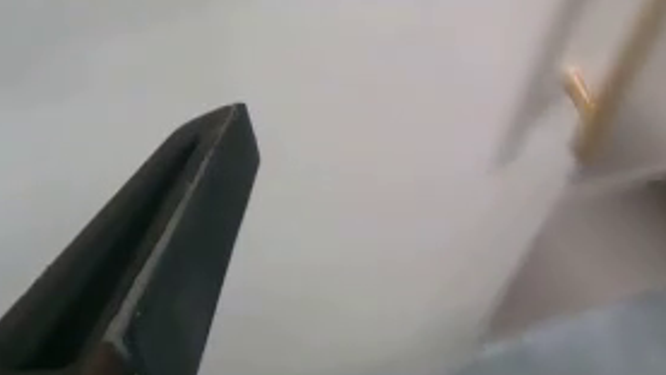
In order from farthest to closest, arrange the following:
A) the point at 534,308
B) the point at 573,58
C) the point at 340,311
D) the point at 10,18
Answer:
the point at 534,308 → the point at 340,311 → the point at 573,58 → the point at 10,18

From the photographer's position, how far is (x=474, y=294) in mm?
602

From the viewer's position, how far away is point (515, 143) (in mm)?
409

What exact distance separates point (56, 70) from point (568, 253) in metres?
0.642

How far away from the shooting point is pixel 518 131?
15.58 inches

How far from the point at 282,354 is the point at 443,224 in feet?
0.576

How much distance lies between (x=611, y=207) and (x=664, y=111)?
0.279m

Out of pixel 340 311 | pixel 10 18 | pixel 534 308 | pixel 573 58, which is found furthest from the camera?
pixel 534 308

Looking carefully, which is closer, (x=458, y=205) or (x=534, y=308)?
(x=458, y=205)

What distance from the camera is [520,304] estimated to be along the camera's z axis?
780 millimetres

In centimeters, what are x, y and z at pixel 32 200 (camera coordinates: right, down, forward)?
(-11.3, 0.5, 33.1)

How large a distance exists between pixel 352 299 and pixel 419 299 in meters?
0.066

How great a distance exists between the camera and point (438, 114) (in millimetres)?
361

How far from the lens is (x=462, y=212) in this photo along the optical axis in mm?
465

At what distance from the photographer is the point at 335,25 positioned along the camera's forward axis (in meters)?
0.290

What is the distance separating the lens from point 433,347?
27.01 inches

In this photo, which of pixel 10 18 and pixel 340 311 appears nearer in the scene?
pixel 10 18

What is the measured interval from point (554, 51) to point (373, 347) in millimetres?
348

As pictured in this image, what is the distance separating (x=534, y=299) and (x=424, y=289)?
0.884ft

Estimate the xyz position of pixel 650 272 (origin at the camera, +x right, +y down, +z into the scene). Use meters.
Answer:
(0.345, 0.095, 0.811)

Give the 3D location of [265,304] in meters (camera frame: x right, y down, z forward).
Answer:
(-0.037, 0.070, 0.489)

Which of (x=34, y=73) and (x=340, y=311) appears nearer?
(x=34, y=73)

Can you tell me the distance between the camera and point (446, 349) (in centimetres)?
70.5
